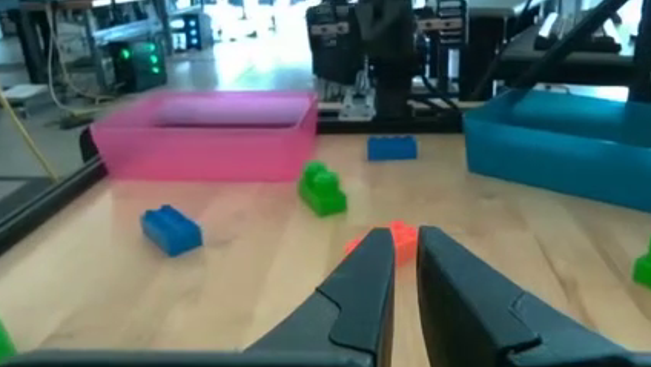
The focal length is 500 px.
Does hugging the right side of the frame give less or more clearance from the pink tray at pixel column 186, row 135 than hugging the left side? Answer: more
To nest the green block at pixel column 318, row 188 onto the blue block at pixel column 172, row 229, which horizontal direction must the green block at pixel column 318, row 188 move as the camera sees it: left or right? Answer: left
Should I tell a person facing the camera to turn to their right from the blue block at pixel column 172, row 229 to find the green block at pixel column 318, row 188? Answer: no
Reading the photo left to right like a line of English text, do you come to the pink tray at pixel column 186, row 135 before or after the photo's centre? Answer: before
